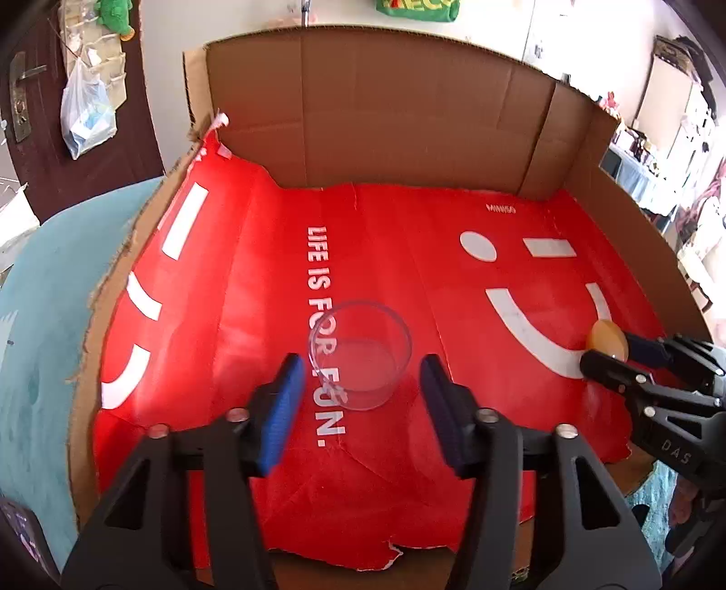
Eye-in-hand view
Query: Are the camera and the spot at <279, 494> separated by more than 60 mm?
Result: Yep.
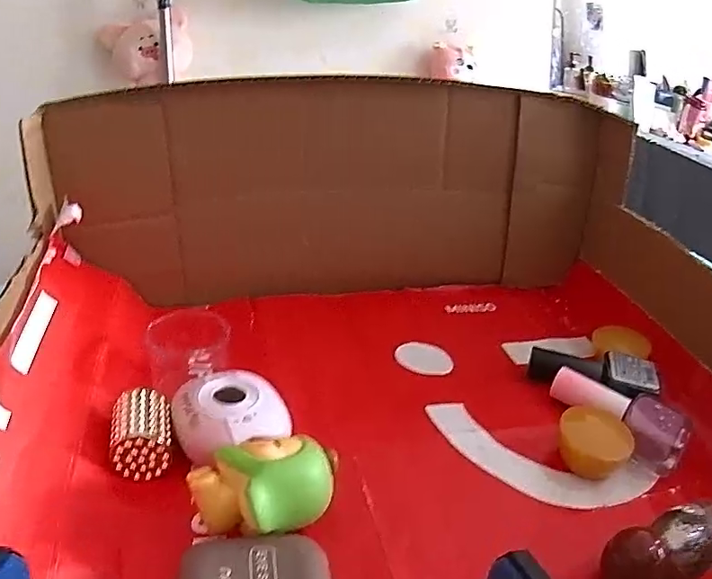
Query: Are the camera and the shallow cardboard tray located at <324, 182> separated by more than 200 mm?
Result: Yep.
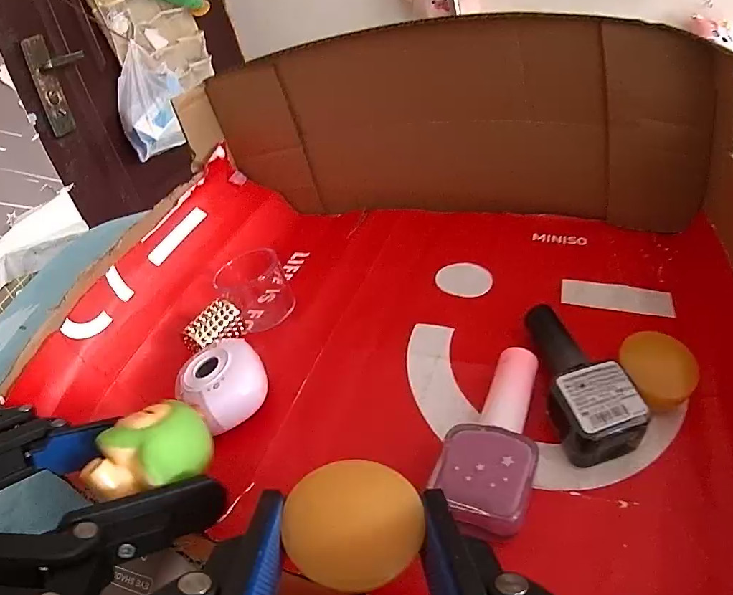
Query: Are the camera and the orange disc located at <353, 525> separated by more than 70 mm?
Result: Yep.
